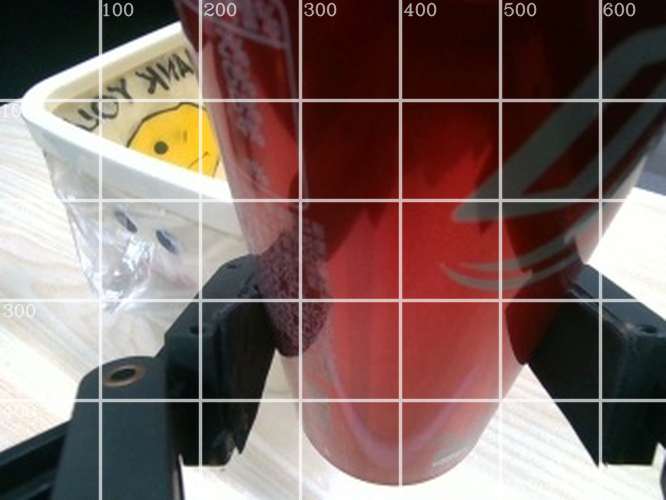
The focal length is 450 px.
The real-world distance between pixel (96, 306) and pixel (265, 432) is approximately 0.152 m.
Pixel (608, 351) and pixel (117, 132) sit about 0.261 m from each other.
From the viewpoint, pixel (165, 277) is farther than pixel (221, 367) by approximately 0.136 m.
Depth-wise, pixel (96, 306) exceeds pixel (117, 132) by 0.058 m.
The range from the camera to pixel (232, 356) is 0.074 m.
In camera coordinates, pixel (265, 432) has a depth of 0.248 m.
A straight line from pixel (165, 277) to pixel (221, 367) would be 0.148 m long.
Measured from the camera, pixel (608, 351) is 0.068 m away.
